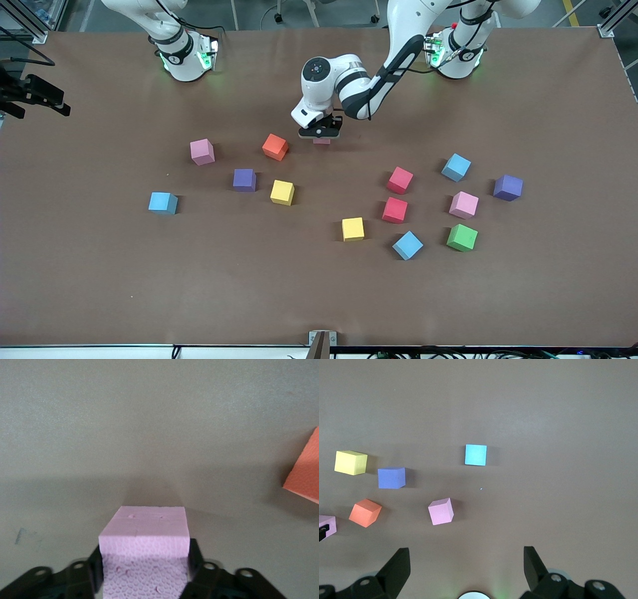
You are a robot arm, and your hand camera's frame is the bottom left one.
Gripper needs to face the pink cube at x=145, y=532. What's the shift across and up/down, in millimeters? Answer: left: 0; up: 31
